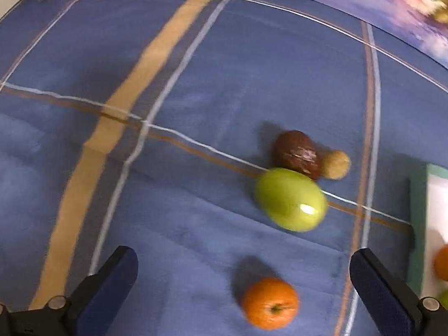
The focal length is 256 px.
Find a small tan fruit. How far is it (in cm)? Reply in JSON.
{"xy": [336, 164], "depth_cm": 19.0}
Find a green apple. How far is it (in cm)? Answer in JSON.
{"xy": [291, 199], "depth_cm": 16.2}
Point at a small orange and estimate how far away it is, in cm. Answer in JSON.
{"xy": [269, 302], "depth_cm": 14.0}
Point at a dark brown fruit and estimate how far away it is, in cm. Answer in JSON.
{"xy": [297, 154], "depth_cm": 17.9}
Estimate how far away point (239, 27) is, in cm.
25.6
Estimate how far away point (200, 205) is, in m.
0.18
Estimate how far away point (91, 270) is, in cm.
15.4
